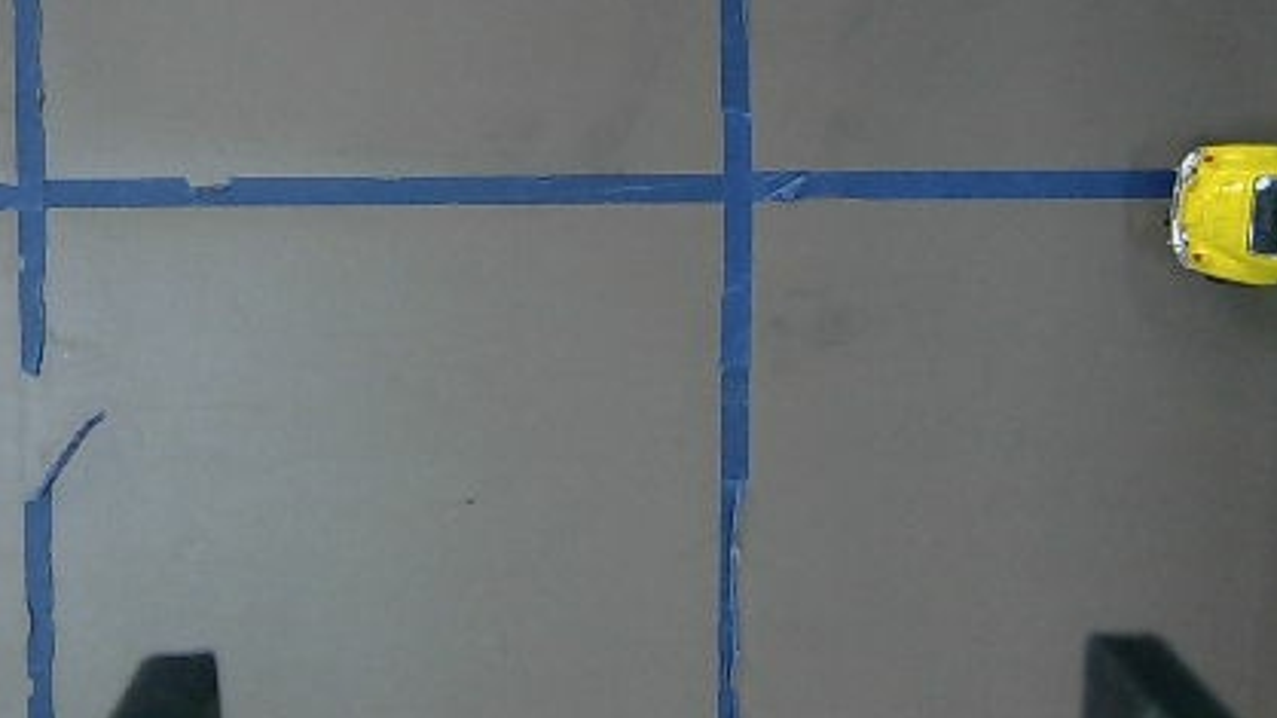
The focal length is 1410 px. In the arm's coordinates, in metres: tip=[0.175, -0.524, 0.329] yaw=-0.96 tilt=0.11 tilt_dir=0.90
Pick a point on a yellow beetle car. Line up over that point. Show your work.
Yellow beetle car: pixel (1260, 215)
Going straight down, the gripper lands at: (607, 337)
Gap right in the image ≈ 0.211 m
Gap up in the image ≈ 0.039 m
Image right, in the arm's axes = (cos(yaw), sin(yaw)) = (cos(-0.96), sin(-0.96)) = (0.574, -0.819)
Image up, in the arm's axes = (-sin(yaw), cos(yaw)) = (0.819, 0.574)
Move = gap right * image right + gap up * image up = 0.211 * (0.574, -0.819) + 0.039 * (0.819, 0.574) = (0.153, -0.150) m
Goal = tip + move = (0.175, -0.524) + (0.153, -0.150) = (0.328, -0.674) m
Distance to move = sqrt(0.153^2 + (-0.150)^2) = 0.214 m
Lined up before moving (within 0.02 m)? 0.214 >= 0.02, so no
